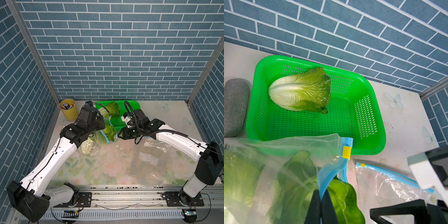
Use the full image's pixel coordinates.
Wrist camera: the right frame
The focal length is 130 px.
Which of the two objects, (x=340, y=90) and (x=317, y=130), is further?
(x=340, y=90)

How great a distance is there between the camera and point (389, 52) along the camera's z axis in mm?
538

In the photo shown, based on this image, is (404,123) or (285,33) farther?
(404,123)

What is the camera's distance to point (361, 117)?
449 mm

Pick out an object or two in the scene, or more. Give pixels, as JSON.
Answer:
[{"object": "zipper bag", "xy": [272, 151]}]

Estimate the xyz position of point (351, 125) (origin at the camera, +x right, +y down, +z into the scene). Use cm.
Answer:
(5.2, 5.1, 47.3)

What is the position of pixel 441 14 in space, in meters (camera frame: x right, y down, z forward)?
(0.312, -0.273, 0.442)

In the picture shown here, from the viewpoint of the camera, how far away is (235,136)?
28.9cm

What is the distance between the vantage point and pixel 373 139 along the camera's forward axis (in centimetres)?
38.6

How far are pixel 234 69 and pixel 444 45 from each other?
75.4cm

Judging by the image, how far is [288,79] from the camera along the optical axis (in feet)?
1.107

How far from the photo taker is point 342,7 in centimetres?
38.6

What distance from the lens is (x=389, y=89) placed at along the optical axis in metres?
0.699

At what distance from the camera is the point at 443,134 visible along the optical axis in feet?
2.299

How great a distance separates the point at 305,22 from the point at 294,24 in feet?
0.119

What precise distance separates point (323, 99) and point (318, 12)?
0.247 meters

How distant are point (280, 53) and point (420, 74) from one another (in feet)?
2.131
